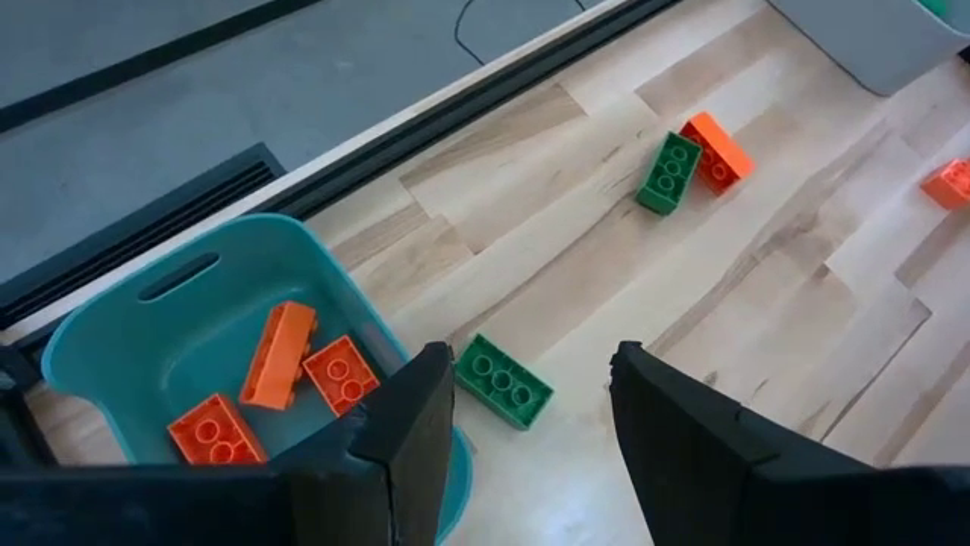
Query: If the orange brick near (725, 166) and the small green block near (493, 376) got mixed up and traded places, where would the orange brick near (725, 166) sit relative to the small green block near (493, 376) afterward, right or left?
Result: left
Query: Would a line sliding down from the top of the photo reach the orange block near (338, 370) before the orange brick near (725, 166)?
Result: no
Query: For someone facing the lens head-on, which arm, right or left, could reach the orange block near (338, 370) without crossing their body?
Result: right
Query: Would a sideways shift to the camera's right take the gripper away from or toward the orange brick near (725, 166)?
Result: toward
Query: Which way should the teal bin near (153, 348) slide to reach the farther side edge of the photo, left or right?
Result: right
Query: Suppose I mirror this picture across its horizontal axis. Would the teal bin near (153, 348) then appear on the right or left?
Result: left
